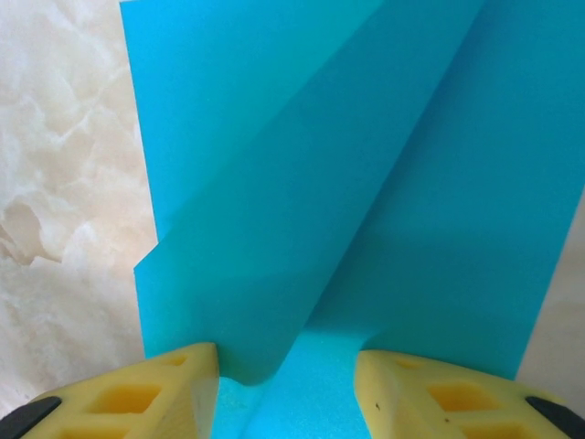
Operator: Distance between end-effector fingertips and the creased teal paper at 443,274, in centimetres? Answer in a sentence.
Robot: Measured from the fingertips, the creased teal paper at 443,274 is 4.4 centimetres away.
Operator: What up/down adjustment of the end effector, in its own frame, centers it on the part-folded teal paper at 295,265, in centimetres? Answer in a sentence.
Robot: The gripper's vertical error to the part-folded teal paper at 295,265, expressed in its own frame, is 2.5 centimetres up.
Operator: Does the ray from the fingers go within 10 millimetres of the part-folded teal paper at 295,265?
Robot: No.
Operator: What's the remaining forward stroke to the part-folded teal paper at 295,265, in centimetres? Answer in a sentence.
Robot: Depth-wise, along the approach, the part-folded teal paper at 295,265 lies in front of the fingers by 0.6 centimetres.
